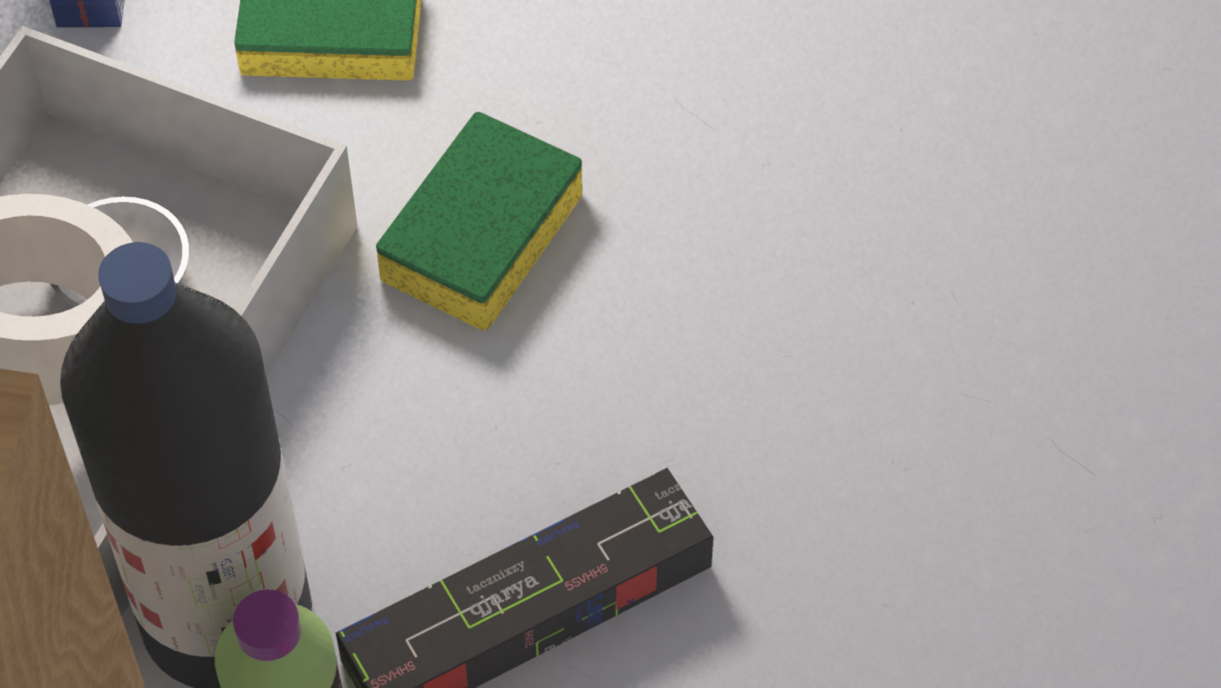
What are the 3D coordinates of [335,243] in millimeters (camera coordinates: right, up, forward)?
(-151, 55, 1459)

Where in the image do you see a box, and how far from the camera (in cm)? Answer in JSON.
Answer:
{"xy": [533, 593], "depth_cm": 132.3}

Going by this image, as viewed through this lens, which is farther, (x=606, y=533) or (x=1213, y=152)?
(x=1213, y=152)

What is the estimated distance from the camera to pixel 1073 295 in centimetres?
146.0

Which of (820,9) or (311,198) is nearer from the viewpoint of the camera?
(311,198)

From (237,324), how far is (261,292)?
0.725 ft

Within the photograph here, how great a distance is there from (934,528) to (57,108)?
0.550 meters

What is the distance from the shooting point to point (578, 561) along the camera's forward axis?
133.3 centimetres

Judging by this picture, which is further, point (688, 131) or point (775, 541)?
point (688, 131)

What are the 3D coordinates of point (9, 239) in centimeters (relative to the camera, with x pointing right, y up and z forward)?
(-31.7, 5.5, 140.0)

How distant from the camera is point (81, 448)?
1164 millimetres

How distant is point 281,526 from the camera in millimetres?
1247

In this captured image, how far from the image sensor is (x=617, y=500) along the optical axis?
1351 mm

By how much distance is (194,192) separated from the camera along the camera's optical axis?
4.894ft

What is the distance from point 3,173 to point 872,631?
0.551m

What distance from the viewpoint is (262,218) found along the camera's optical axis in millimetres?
1482

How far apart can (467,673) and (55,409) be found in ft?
0.911

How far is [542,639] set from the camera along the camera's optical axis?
4.362 feet
